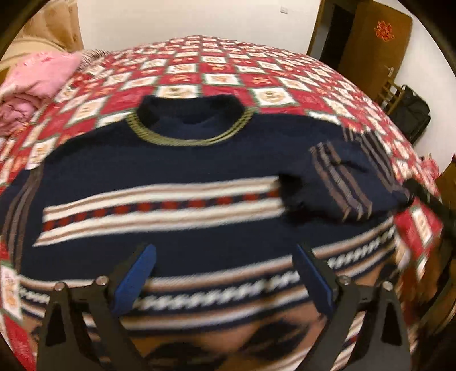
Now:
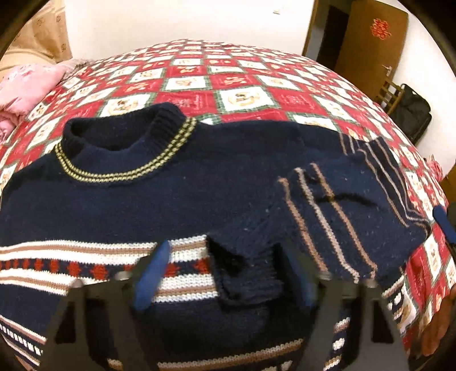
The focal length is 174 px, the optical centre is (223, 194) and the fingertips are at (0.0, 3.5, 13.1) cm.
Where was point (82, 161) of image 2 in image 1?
[161, 129]
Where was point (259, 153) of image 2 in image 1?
[294, 134]
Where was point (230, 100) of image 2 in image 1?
[262, 97]
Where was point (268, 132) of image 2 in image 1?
[299, 122]
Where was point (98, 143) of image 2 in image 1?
[173, 117]
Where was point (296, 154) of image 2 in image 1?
[316, 137]
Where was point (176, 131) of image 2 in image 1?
[240, 115]
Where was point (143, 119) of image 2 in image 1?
[208, 104]
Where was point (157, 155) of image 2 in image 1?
[227, 130]
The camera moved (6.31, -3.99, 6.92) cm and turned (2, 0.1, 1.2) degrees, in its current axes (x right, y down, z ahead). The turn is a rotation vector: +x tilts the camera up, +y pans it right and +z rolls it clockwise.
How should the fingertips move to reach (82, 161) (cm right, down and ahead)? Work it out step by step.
Same point in image 1: (161, 129)
Lens distortion: too large to triangulate
Depth by eye ≈ 13.6 cm
Right of the camera ≈ -14.7 cm
Down from the camera ≈ -3.4 cm
Offset = (right, down, depth) - fingertips = (-14.7, -3.4, 13.6) - (0.0, 3.5, 13.1) = (-14.7, -6.9, 0.5) cm
Would closing now pinch that exact spot? no
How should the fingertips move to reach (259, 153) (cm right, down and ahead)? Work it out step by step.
Same point in image 1: (294, 134)
Lens distortion: too large to triangulate
Depth by eye ≈ 15.0 cm
Right of the camera ≈ 3.2 cm
Down from the camera ≈ -3.7 cm
Offset = (right, down, depth) - fingertips = (3.2, -3.7, 15.0) - (0.0, 3.5, 13.1) = (3.2, -7.2, 1.9) cm
Would closing now pinch that exact spot? no
